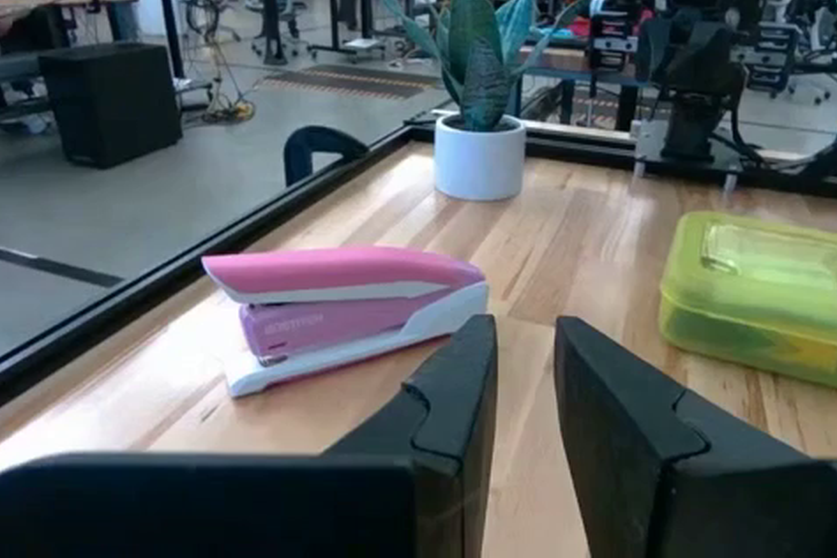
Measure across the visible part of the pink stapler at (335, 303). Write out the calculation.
Actual size ≈ 14.9 cm
Edges: (242, 322), (483, 274)
Apparent size = sqrt((483 - 242)^2 + (322 - 274)^2) = 246 px
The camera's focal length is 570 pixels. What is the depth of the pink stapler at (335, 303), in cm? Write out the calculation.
Distance from the camera = focal length * actual size / apparent size = 570 * 14.9 / 246 = 34.5 cm
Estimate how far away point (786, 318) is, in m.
0.340
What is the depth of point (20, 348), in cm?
32.9
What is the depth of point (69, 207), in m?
2.468
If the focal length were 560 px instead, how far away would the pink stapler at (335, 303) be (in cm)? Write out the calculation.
Distance from the camera = focal length * actual size / apparent size = 560 * 14.9 / 246 = 33.9 cm
